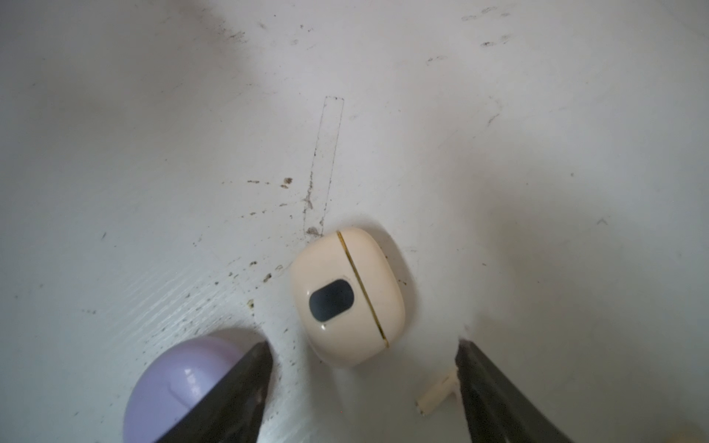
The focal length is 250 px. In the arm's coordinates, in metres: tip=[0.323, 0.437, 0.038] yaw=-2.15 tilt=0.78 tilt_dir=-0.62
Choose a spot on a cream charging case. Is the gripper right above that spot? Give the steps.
Cream charging case: at (348, 299)
Going straight down, the gripper lands at: (359, 351)
Gap right in the image ≈ -0.005 m
Gap up in the image ≈ 0.019 m
Image right, in the arm's axes = (cos(yaw), sin(yaw)) = (cos(-2.15), sin(-2.15)) = (-0.547, -0.837)
Image up, in the arm's axes = (-sin(yaw), cos(yaw)) = (0.837, -0.547)
Move = gap right * image right + gap up * image up = -0.005 * (-0.547, -0.837) + 0.019 * (0.837, -0.547) = (0.019, -0.006) m
Target = tip + move = (0.323, 0.437) + (0.019, -0.006) = (0.342, 0.431) m
Distance to move = sqrt(0.019^2 + (-0.006)^2) = 0.01992 m
Lined up (within 0.02 m)? 0.01992 < 0.02, so yes
